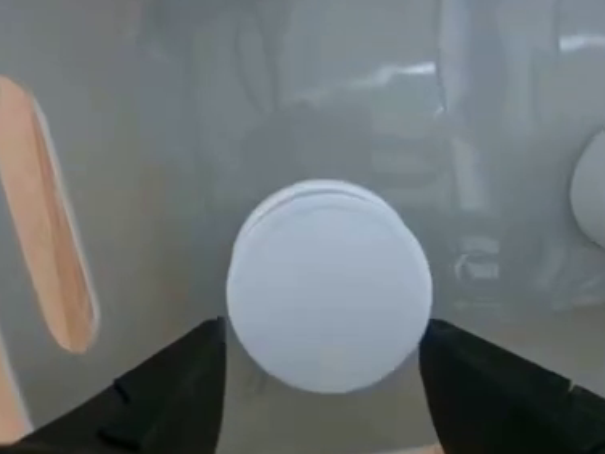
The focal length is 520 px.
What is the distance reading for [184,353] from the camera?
8.4 cm

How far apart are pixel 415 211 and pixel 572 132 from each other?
4.9 cm

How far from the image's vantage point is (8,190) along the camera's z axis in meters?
0.167

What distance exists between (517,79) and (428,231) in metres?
0.050

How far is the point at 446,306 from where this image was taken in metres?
0.162

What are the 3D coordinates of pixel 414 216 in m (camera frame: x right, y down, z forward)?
(0.034, -0.003, 0.161)

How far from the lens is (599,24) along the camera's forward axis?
0.503 feet

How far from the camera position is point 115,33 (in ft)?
0.501

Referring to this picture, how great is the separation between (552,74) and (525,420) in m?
0.117

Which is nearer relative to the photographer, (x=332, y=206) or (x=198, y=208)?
(x=332, y=206)

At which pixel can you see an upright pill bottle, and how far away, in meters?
(329,287), 0.091 meters

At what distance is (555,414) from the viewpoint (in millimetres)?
66

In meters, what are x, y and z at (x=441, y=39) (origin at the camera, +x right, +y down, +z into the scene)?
(0.040, -0.054, 0.155)

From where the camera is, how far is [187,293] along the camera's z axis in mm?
167

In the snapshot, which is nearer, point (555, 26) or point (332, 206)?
point (332, 206)

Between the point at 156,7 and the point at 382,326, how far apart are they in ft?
0.396

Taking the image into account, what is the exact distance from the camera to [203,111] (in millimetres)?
161
